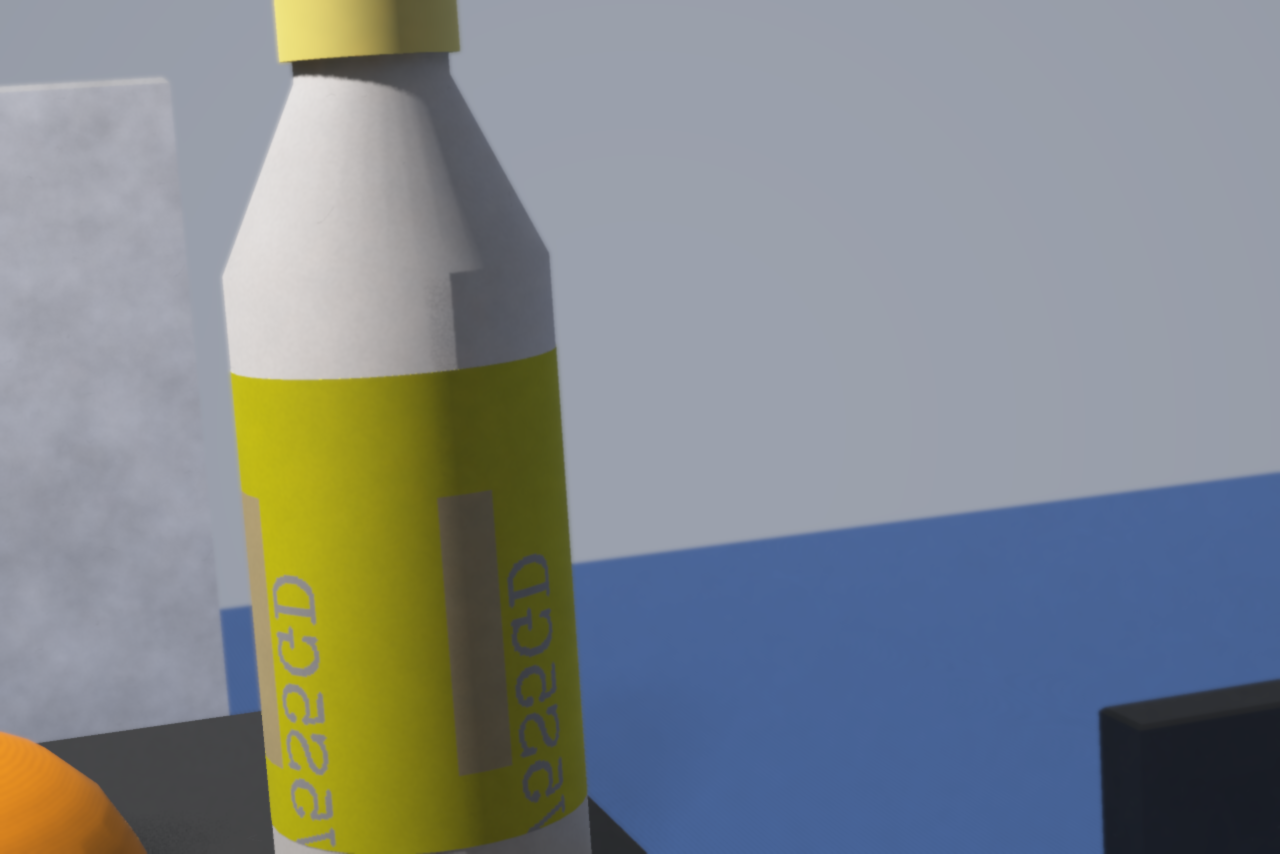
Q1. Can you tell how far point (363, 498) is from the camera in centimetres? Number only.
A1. 35.1

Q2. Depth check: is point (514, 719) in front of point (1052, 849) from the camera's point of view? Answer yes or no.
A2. Yes

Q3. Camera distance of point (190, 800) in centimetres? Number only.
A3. 44.5

